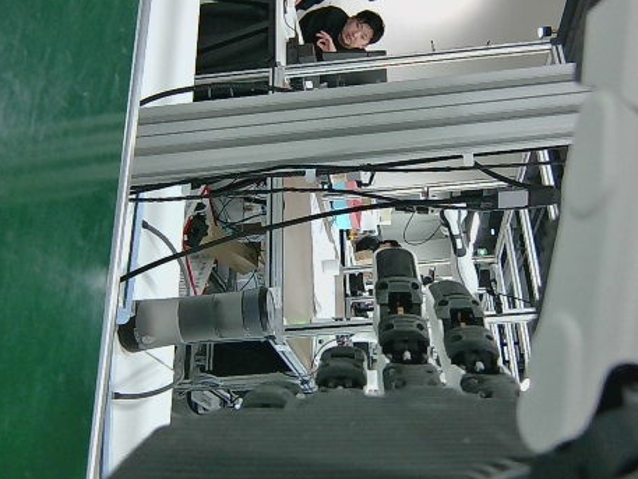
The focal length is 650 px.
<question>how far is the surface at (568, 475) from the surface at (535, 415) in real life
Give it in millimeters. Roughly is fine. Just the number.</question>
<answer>8</answer>
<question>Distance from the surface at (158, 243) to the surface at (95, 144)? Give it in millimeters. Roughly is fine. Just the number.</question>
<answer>749</answer>
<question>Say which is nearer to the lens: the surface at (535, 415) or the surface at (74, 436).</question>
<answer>surface at (535, 415)</answer>
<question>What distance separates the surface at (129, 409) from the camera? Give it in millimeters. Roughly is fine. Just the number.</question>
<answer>960</answer>
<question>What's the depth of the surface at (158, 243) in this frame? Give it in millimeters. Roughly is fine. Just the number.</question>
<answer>1060</answer>
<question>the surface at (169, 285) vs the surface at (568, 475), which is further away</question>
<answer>surface at (169, 285)</answer>
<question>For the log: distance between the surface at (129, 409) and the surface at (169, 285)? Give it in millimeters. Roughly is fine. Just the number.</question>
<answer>264</answer>
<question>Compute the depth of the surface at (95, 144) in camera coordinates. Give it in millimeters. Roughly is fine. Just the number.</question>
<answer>328</answer>
